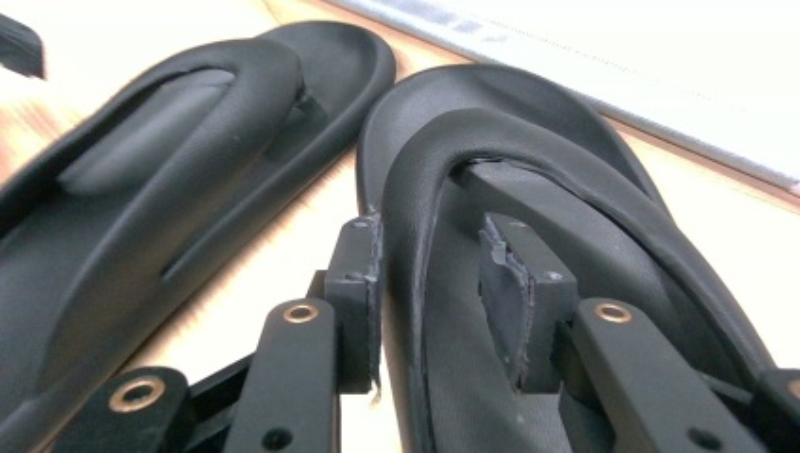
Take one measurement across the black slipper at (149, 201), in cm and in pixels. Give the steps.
Actual size ≈ 8.4 cm
Edges: (77, 127), (215, 269)
Apparent size = √((215 − 77)² + (269 − 127)²) = 198 px
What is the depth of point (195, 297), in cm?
18.5
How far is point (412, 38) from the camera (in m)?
0.24
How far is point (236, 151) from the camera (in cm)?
15.8
